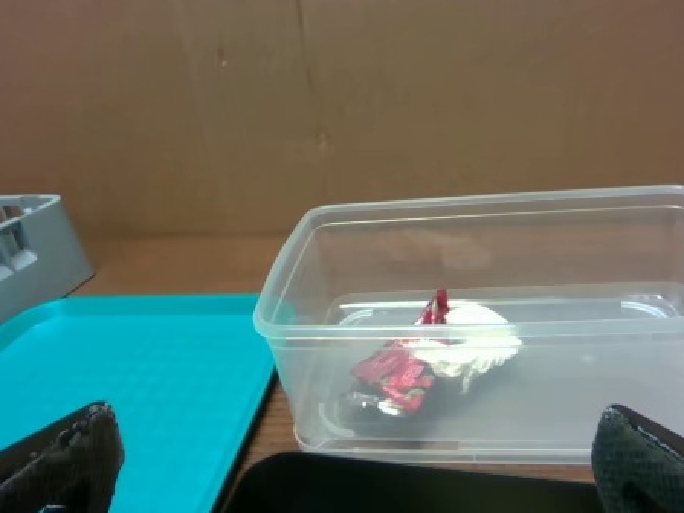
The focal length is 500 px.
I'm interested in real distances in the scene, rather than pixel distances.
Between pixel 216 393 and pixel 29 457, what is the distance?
0.333 metres

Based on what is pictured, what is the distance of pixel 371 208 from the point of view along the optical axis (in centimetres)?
42.4

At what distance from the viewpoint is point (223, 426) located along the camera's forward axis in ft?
1.172

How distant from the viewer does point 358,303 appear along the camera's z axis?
1.532ft

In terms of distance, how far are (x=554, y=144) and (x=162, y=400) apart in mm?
477

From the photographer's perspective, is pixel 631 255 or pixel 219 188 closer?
pixel 631 255

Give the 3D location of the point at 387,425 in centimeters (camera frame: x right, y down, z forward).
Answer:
(2.8, 10.5, 31.0)

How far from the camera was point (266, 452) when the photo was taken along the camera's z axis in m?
0.332

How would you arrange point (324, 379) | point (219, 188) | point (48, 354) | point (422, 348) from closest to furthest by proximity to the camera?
point (422, 348) → point (324, 379) → point (48, 354) → point (219, 188)

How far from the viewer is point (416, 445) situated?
311 millimetres

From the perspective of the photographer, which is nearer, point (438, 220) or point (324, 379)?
point (324, 379)

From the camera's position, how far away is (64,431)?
8.0 centimetres

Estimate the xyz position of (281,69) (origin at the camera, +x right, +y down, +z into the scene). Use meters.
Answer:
(-0.069, -0.215, 0.567)

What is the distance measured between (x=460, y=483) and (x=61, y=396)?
13.00 inches

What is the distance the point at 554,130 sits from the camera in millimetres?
543

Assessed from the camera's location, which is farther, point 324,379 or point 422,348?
point 324,379

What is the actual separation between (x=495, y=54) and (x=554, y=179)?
0.160 m

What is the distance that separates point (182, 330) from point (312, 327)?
0.806 feet

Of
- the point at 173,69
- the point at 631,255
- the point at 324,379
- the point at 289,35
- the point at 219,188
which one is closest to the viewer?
the point at 324,379

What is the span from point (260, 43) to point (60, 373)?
1.295 feet

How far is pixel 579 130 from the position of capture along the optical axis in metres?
0.538

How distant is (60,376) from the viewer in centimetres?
43.6

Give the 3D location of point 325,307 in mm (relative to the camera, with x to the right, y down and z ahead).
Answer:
(-14, 46, 449)
